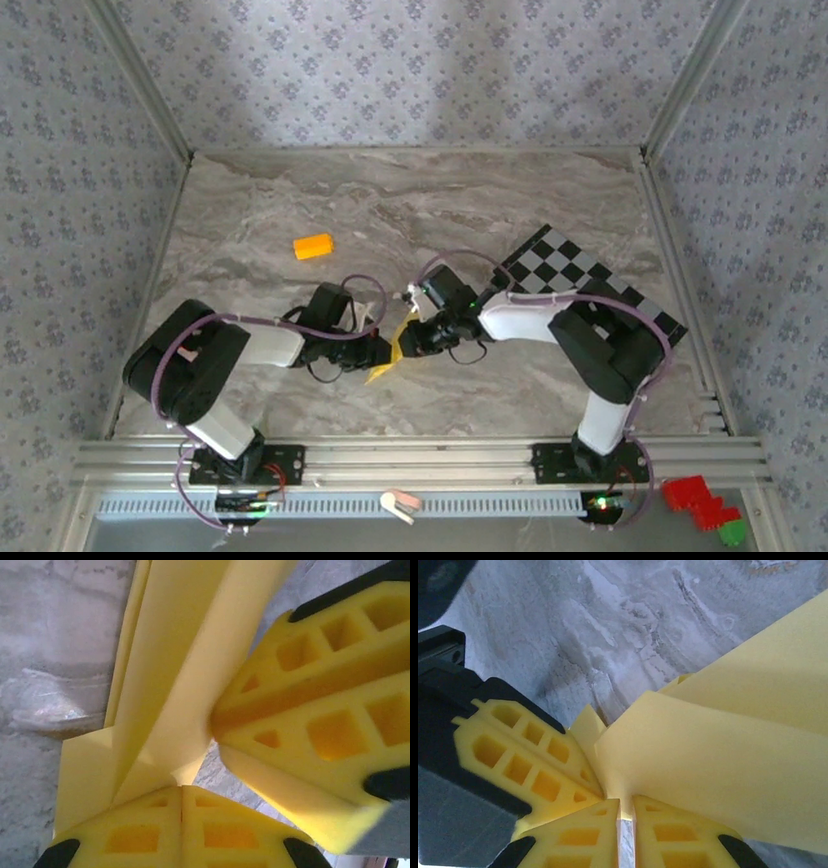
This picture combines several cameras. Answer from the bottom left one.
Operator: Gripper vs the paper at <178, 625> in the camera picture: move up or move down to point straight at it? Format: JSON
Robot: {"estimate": "up"}
